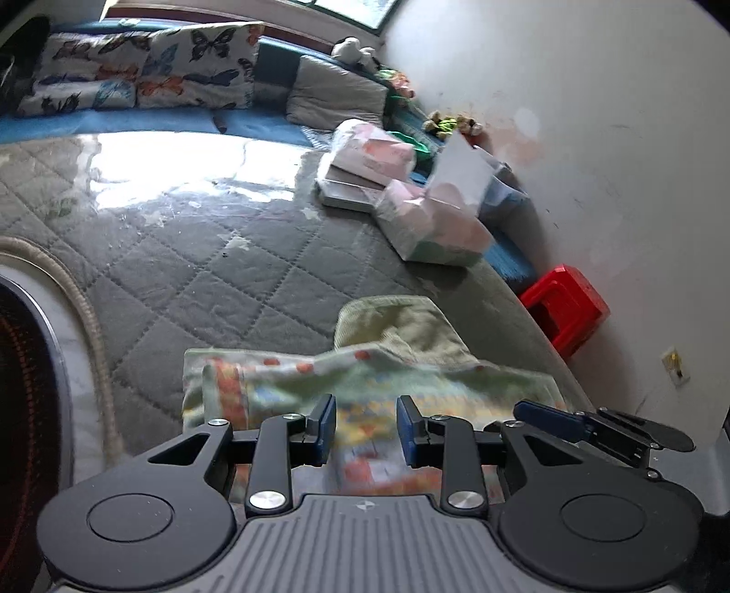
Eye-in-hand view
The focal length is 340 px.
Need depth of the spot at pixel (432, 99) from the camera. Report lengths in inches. 76.1
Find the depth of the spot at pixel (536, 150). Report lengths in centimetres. 149.6
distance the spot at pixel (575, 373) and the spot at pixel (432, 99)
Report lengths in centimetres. 194.4
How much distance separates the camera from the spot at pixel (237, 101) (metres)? 1.326
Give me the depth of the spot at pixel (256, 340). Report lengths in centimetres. 20.8
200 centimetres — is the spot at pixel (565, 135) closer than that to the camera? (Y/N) Y
